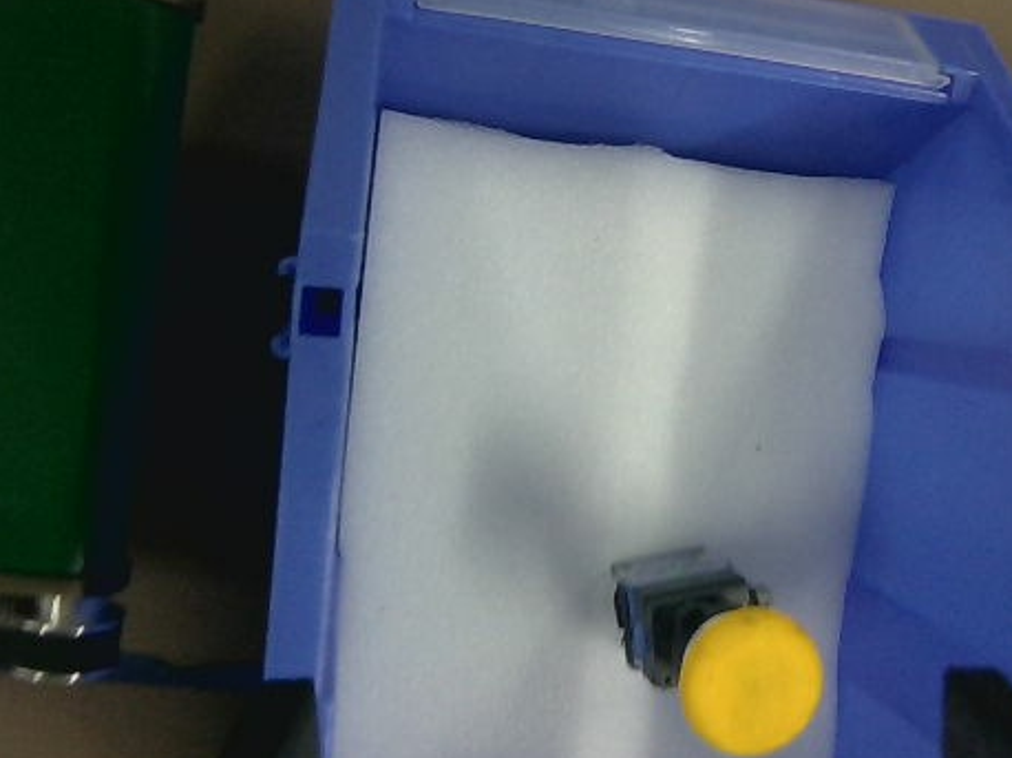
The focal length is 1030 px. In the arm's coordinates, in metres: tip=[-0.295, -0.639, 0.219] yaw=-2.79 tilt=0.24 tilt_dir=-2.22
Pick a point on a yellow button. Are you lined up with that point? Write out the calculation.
Yellow button: pixel (752, 668)
Where the gripper would land: (482, 519)
Gap right in the image ≈ 0.060 m
Gap up in the image ≈ -0.029 m
Image right, in the arm's axes = (cos(yaw), sin(yaw)) = (cos(-2.79), sin(-2.79)) = (-0.939, -0.344)
Image up, in the arm's axes = (-sin(yaw), cos(yaw)) = (0.344, -0.939)
Move = gap right × image right + gap up × image up = 0.060 × (-0.939, -0.344) + (-0.029) × (0.344, -0.939) = (-0.066, 0.007) m
Target = tip + move = (-0.295, -0.639) + (-0.066, 0.007) = (-0.361, -0.632) m
Distance to move = √((-0.066)² + 0.007²) = 0.066 m
Lined up (within 0.02 m)? 0.066 ≥ 0.02, so no
